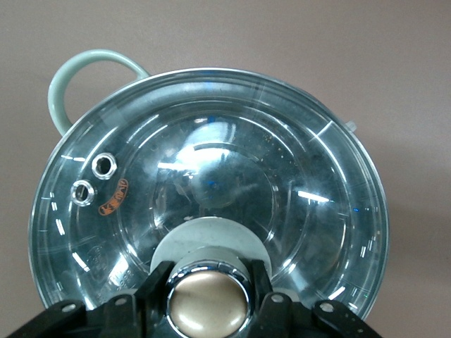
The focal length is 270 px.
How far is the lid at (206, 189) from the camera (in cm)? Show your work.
True span: about 22.4 cm
Endpoints: (39, 184), (384, 196)
Span in pixels = sqrt((384 - 39)^2 + (196 - 184)^2) = 345 px
Distance = focal length * true span / span in pixels = 270 * 22.4 / 345 = 17.5 cm
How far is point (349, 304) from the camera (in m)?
0.195
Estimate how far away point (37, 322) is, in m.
0.099
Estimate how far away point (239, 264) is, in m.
0.139
